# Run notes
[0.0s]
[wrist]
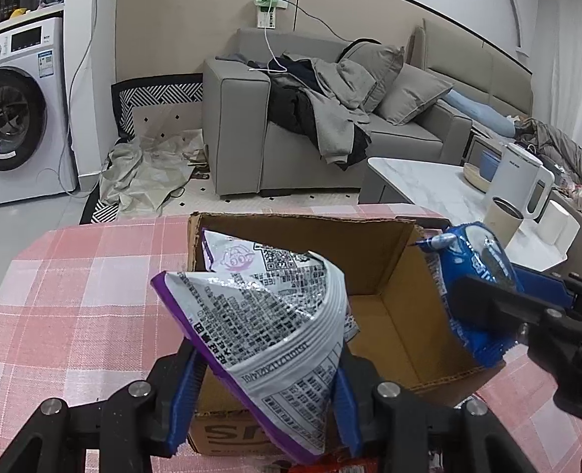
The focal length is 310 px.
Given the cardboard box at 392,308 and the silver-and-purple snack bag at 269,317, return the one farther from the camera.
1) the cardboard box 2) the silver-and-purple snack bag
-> 1) the cardboard box
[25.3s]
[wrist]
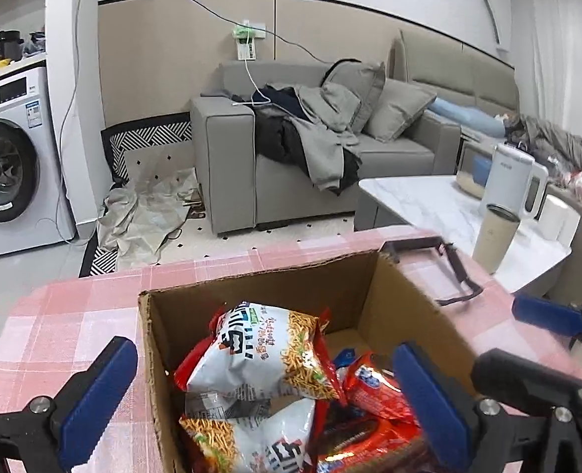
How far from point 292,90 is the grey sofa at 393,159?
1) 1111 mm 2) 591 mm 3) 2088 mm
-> 2) 591 mm
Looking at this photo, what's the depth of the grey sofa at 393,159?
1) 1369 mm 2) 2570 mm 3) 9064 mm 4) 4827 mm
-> 1) 1369 mm
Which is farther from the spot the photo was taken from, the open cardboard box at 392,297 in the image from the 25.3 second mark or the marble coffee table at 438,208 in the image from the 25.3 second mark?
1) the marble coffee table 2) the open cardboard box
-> 1) the marble coffee table
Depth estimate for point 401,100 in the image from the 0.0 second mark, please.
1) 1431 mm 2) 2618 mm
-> 1) 1431 mm
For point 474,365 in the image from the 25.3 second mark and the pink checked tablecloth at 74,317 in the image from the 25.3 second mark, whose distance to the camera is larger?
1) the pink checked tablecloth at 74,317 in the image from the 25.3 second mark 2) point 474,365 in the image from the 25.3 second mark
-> 1) the pink checked tablecloth at 74,317 in the image from the 25.3 second mark
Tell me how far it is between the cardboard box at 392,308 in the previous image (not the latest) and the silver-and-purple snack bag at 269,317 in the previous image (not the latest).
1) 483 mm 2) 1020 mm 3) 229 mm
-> 3) 229 mm
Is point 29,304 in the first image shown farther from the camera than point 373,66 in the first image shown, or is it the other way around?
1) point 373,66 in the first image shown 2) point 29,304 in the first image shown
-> 1) point 373,66 in the first image shown
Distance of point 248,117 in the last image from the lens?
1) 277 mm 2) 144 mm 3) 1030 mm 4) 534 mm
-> 3) 1030 mm
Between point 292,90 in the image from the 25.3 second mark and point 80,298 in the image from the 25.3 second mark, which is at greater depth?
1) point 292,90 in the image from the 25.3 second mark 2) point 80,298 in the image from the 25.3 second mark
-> 1) point 292,90 in the image from the 25.3 second mark
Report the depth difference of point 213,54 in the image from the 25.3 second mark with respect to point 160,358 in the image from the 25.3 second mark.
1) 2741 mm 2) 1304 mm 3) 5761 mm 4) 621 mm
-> 2) 1304 mm
